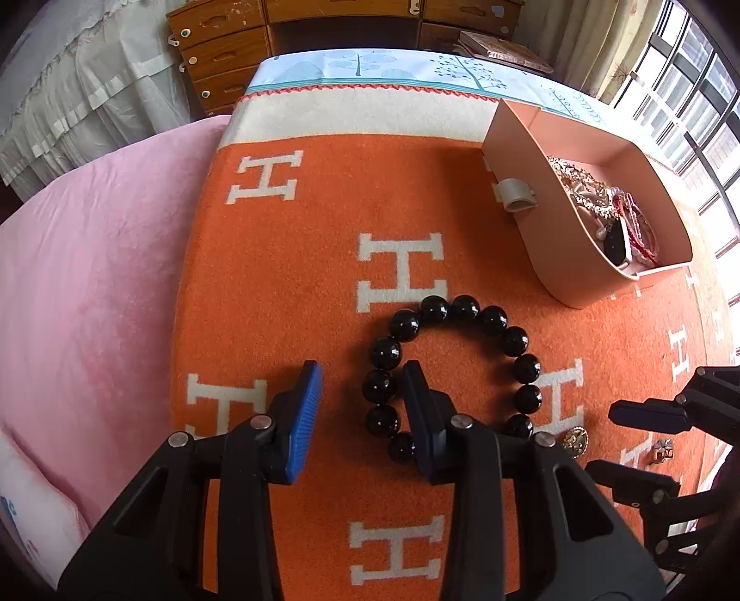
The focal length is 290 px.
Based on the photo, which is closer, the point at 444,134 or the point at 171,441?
the point at 171,441

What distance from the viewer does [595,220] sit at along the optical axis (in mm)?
142

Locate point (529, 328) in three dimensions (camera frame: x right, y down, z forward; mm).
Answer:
(91, 21, 135)

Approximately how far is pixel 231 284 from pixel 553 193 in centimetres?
17.8

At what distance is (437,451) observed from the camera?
6.9 cm

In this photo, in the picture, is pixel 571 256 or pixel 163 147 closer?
pixel 571 256

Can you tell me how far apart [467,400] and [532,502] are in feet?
0.242

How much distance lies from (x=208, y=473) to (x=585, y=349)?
19.3cm

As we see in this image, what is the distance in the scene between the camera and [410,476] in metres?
0.110

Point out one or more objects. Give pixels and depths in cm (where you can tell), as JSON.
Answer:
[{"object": "black bead bracelet", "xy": [463, 361]}, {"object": "grey clip", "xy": [516, 194], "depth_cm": 13.1}, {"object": "orange H-patterned blanket", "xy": [324, 278], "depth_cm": 14.5}]

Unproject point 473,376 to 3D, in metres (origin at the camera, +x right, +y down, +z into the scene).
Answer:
(0.054, 0.042, 0.127)

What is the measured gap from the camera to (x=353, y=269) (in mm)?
146

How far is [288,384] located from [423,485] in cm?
8.1

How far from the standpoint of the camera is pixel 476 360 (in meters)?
0.130

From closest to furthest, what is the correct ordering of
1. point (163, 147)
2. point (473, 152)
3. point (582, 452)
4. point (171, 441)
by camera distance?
1. point (171, 441)
2. point (582, 452)
3. point (473, 152)
4. point (163, 147)

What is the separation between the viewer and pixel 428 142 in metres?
0.183

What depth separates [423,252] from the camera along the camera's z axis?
15.0 cm

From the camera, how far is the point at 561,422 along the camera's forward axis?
116mm
